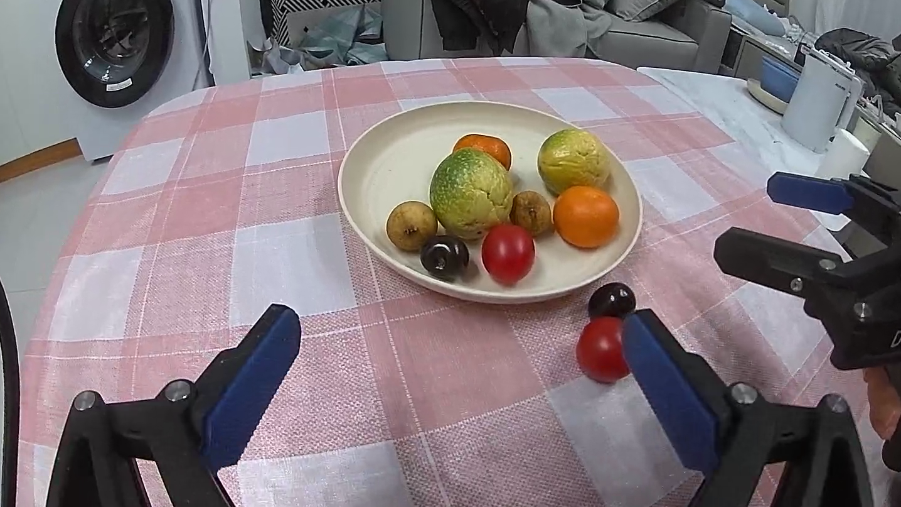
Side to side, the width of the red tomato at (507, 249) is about 29 millimetres.
